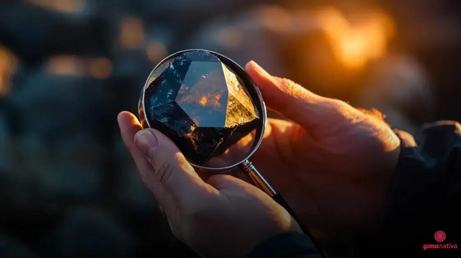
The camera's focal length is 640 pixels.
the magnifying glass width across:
7.4 cm
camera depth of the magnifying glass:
47.1 cm
